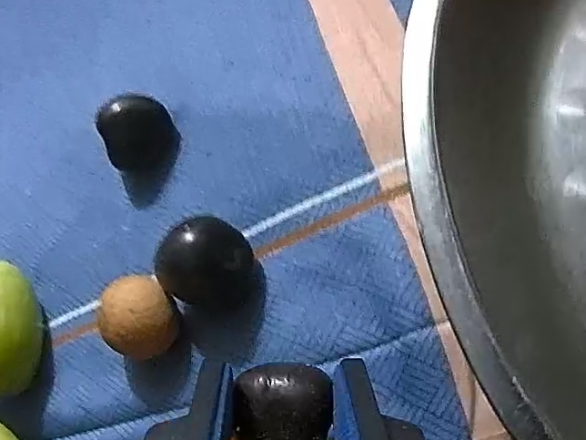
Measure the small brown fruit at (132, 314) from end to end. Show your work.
True span ~ 2.6 cm
Opposite edges: (112, 283), (159, 353)
Span in the image = sqrt((159 - 112)**2 + (353 - 283)**2) = 84 px
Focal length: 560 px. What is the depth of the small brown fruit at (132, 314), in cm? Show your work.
Depth = focal length * true span / span in the image = 560 * 2.6 / 84 = 17.3 cm
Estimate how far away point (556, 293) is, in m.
0.125
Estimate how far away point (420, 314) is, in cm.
14.1
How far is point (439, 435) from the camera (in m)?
0.131
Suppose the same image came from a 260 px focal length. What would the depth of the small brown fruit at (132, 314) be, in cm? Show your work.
Depth = focal length * true span / span in the image = 260 * 2.6 / 84 = 8.0 cm
